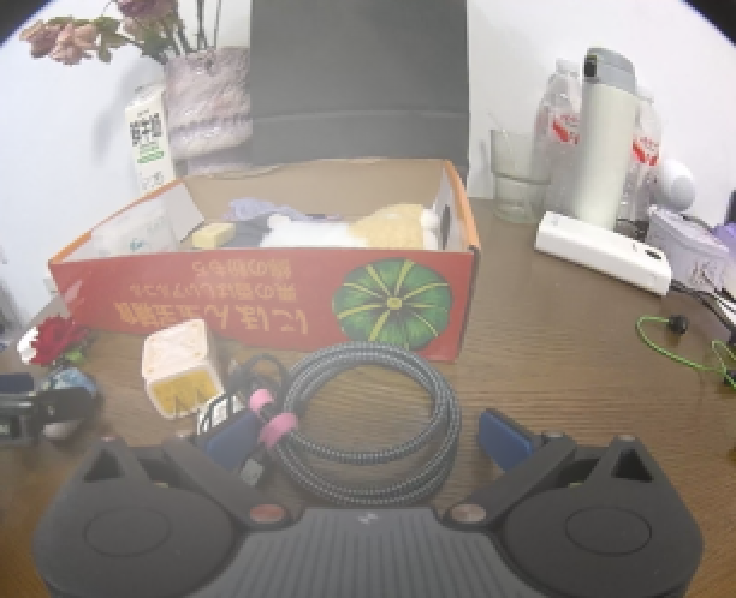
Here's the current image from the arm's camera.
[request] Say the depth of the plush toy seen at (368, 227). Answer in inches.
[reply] approximately 8.0 inches
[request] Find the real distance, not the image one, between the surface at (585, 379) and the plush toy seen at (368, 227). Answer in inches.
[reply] approximately 6.5 inches
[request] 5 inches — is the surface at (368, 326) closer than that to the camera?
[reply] no
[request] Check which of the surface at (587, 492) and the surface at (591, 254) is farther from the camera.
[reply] the surface at (591, 254)
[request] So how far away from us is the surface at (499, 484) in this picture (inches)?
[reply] approximately 2.6 inches
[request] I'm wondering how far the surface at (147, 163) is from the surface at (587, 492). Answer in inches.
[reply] approximately 23.3 inches
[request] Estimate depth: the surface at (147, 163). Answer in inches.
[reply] approximately 15.6 inches
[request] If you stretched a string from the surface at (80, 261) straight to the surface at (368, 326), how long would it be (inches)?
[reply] approximately 8.4 inches
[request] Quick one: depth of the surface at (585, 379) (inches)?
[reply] approximately 7.0 inches
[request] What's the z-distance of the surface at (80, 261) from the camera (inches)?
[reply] approximately 7.0 inches
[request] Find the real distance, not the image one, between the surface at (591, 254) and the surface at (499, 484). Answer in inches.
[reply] approximately 11.7 inches
